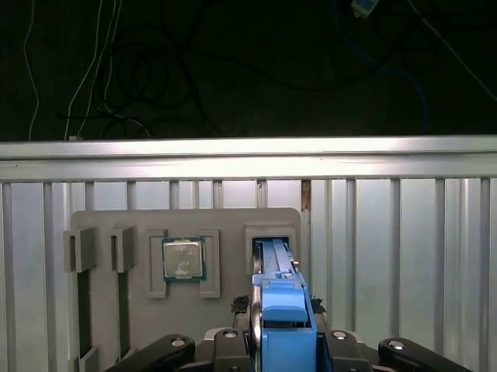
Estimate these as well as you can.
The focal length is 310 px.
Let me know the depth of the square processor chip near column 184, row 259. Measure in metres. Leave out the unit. 0.259
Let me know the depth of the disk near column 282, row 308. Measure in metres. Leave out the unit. 0.121
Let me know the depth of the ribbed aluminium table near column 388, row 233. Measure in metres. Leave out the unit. 0.274
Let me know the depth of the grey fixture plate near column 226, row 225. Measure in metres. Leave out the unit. 0.269
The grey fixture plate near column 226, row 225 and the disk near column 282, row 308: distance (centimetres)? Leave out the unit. 15.2
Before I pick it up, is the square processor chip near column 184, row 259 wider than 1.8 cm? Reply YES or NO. YES
